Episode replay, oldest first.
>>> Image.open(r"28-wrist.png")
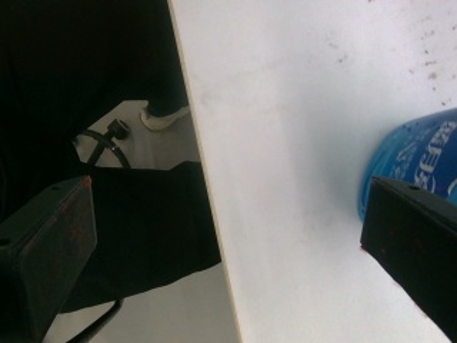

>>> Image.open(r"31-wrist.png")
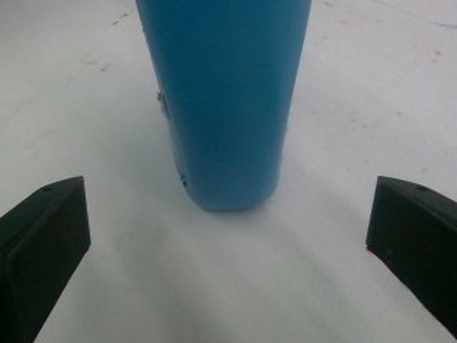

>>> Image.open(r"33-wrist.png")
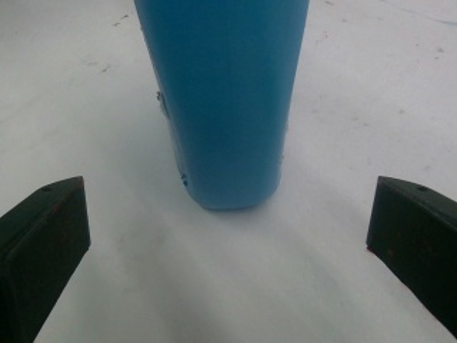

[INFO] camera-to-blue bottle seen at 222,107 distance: 4.3 inches
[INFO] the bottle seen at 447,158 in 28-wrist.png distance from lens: 6.4 inches
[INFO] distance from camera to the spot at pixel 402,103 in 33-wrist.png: 7.8 inches
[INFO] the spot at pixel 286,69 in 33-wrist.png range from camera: 4.3 inches
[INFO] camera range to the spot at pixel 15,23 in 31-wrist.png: 11.9 inches
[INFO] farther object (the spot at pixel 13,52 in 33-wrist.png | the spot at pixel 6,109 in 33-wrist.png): the spot at pixel 13,52 in 33-wrist.png
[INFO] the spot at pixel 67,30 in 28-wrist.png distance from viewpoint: 14.4 inches
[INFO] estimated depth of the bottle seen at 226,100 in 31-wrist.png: 4.2 inches
